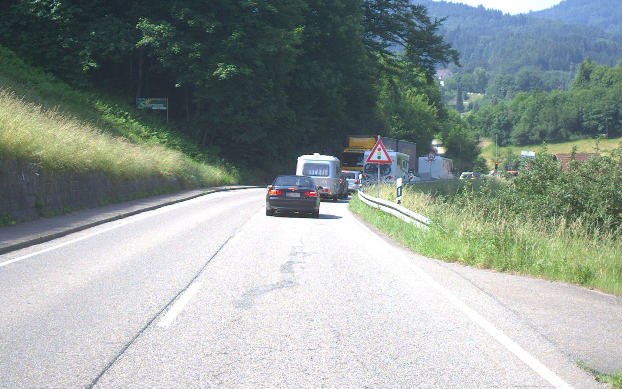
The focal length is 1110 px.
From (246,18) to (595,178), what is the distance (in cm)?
4544

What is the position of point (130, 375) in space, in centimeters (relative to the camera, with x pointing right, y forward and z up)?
(-130, 808, -133)

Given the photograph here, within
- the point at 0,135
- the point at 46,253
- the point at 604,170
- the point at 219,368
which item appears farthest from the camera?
the point at 604,170

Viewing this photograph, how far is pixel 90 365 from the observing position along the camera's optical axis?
8415mm

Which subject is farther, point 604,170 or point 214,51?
point 214,51

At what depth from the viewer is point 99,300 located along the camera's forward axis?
12.6 meters

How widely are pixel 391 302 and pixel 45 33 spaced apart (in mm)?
59606

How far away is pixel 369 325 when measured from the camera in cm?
1093

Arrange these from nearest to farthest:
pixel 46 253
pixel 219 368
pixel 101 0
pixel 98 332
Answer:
pixel 219 368, pixel 98 332, pixel 46 253, pixel 101 0

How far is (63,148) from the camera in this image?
101 feet

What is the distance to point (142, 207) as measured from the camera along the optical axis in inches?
1430

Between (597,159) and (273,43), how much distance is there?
43.3m

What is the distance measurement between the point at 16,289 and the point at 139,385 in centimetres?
619

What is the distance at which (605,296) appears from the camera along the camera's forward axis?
14708 millimetres

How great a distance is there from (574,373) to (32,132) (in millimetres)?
21805

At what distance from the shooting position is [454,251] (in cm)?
1916

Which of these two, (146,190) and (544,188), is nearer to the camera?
(544,188)

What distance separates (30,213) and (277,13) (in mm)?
49129

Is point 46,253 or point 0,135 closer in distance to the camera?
point 46,253

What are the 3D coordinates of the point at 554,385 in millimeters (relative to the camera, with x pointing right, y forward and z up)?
(1758, 7950, -1388)

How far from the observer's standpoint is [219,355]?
9.03m

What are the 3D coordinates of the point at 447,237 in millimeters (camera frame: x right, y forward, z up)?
(2538, 20272, -846)

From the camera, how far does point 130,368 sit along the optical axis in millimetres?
8450
